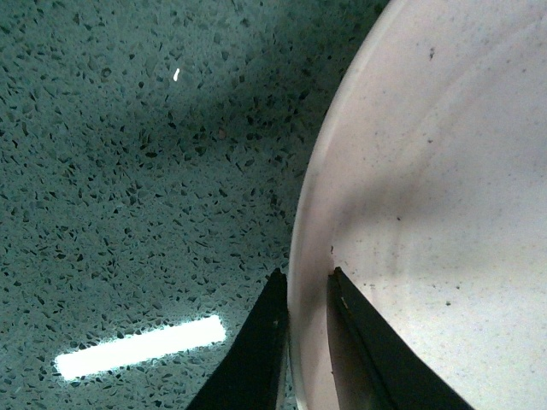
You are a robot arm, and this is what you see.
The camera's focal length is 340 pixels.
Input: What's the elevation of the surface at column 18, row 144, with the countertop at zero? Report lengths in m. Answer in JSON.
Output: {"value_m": 0.000}
